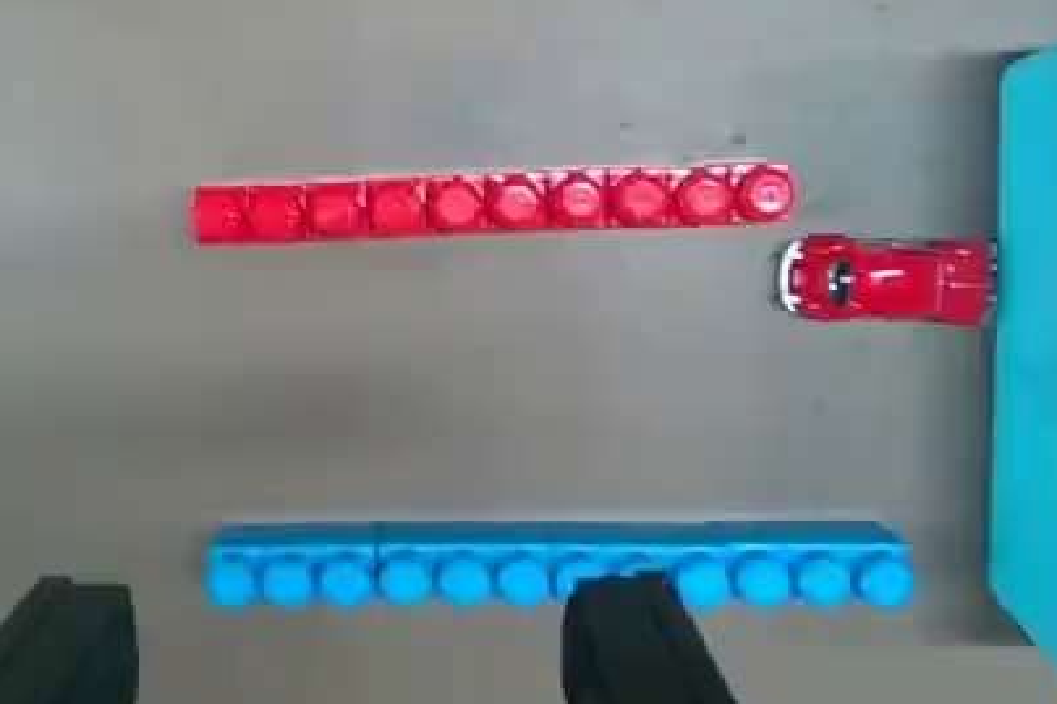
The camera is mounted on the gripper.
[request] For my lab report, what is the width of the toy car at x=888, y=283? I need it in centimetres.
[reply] 4.2
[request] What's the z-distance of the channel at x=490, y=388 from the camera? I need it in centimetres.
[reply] 57.7
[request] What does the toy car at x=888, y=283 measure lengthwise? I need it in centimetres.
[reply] 10.8
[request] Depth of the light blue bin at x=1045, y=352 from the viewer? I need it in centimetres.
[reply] 49.6
